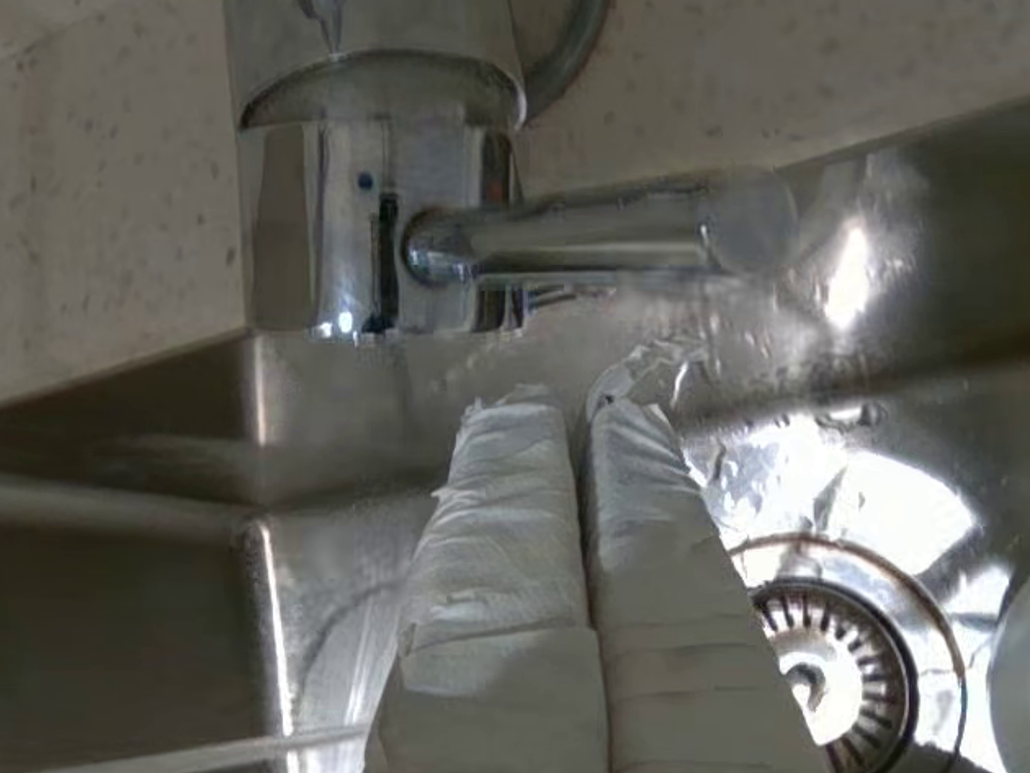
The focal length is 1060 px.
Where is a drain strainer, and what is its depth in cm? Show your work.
Position in the image: (847, 669)
Endpoints: (807, 580), (890, 763)
Size in pixels = √((890 - 807)² + (763 - 580)²) = 201 px
Actual size ≈ 7.2 cm
Distance from the camera = focal length × actual size / size in pixels = 1060 × 7.2 / 201 = 38.0 cm
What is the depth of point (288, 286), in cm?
15.7
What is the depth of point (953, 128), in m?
0.19
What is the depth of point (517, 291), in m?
0.16
